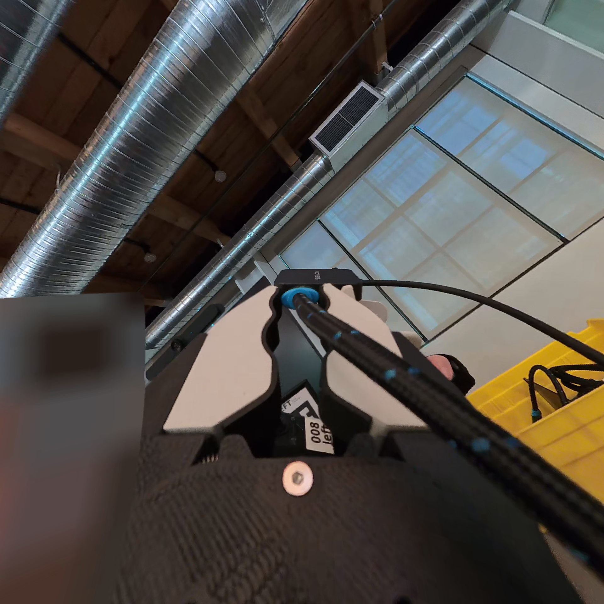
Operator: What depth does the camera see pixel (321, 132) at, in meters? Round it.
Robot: 2.44 m.
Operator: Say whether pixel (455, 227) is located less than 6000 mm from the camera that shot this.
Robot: Yep.
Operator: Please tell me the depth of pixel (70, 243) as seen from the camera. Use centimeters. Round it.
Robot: 172 cm.
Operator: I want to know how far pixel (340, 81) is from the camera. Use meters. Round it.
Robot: 2.75 m.
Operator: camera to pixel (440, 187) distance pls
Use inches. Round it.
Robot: 113 in.
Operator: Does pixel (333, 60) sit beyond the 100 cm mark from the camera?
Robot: Yep.
